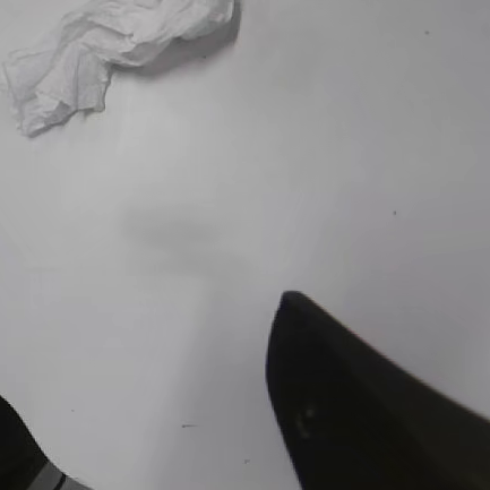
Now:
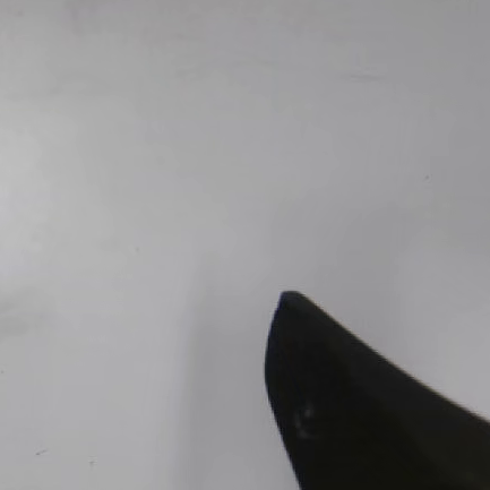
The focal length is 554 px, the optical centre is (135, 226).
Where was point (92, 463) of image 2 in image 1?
[245, 461]
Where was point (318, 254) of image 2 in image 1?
out of view
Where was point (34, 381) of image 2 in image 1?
[203, 339]
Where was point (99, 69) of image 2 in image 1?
out of view
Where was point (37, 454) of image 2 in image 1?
[181, 424]
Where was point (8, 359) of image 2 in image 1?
[179, 301]
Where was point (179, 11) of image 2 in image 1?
out of view
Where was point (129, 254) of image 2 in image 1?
[382, 220]
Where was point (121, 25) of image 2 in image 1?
out of view
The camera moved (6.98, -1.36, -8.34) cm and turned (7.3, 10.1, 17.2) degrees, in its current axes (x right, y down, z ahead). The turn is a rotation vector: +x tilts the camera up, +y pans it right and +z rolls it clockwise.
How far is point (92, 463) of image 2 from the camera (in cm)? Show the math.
Match in image 1: (245, 461)
Lens distortion: small
Corrected for the turn = (245, 461) rotated by (-7.3, -10.1, -17.2) degrees = (228, 509)
Disparity in x = 228 - 92 = 136 px
Pixels from centre = 228 - 135 = 93 px
Depth = (focal length * move right - pixels from centre * move ahead) / disparity = (554 * 6.98 - 93 * (-8.34)) / 136 = (3866.92 - (-775.62)) / 136 = 4642.54 / 136 = 34.1 cm
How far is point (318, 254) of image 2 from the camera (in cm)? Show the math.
Match in image 1: out of view, so can't triangulate
Estimated depth: about 35.3 cm
